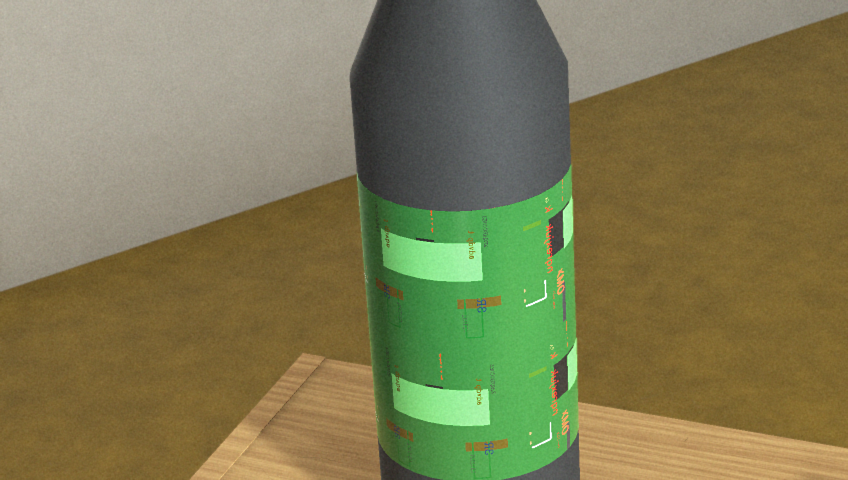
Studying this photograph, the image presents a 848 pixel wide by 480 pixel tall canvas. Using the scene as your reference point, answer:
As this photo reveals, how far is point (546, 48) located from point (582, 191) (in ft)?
11.547

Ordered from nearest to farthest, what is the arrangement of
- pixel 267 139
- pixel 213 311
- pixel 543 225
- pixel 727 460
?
pixel 543 225
pixel 727 460
pixel 213 311
pixel 267 139

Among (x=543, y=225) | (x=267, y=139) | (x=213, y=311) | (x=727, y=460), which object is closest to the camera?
(x=543, y=225)

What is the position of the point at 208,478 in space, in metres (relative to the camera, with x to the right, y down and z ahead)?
(-0.086, 0.095, 0.887)

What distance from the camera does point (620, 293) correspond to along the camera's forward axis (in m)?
3.898

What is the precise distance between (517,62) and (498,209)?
5.1cm

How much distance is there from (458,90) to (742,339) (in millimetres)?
3052

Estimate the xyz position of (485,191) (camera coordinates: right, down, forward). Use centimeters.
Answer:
(2.1, -1.6, 75.0)

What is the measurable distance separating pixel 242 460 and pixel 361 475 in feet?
0.167

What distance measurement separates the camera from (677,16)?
4.707 metres

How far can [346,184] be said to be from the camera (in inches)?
171.14

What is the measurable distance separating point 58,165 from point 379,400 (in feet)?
10.696

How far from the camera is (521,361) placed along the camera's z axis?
30.89 inches

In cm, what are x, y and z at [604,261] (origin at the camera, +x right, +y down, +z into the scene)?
(32.6, 3.9, 400.6)

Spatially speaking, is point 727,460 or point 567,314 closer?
point 567,314

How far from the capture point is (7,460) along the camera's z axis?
353.0 centimetres

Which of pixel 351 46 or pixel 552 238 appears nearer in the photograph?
pixel 552 238

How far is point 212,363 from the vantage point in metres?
3.763

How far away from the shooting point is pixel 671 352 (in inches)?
146.05

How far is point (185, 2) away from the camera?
4.028m

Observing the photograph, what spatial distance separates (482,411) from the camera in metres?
0.789

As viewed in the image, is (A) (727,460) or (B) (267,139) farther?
(B) (267,139)

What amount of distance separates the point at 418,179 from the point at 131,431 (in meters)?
2.893
